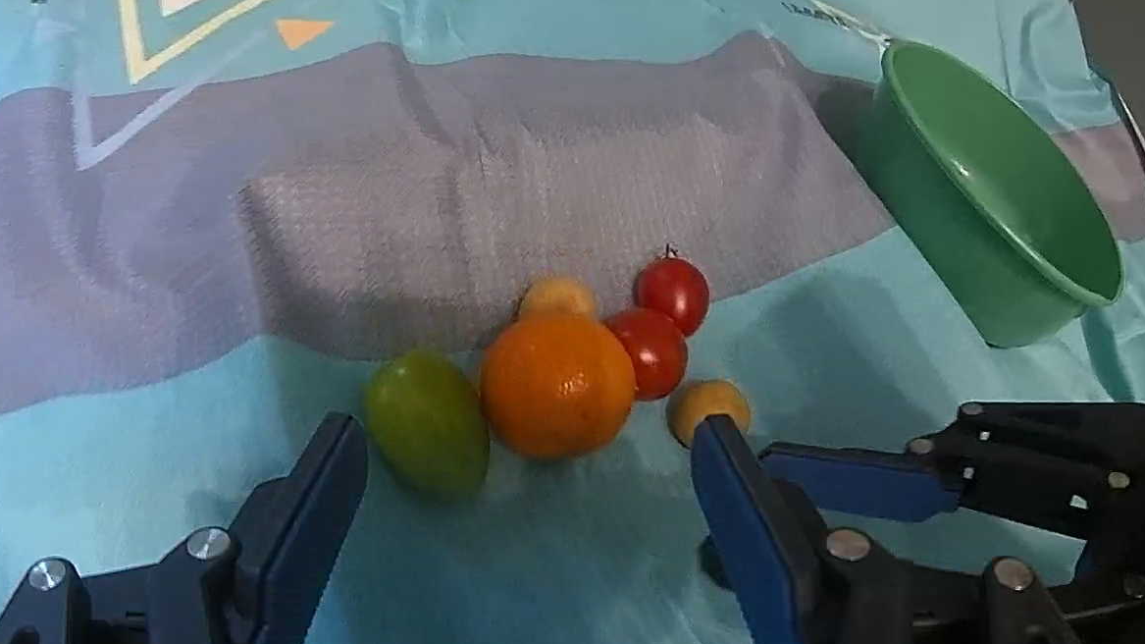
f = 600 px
Would sliding the green fruit @ (425,419) rightward in the image start closing the horizontal gap to the dark red tomato @ (659,353)?

yes

In 'from the camera, the green fruit @ (425,419) is on the ___ of the dark red tomato @ (659,353)', which option is correct, left or right?

left

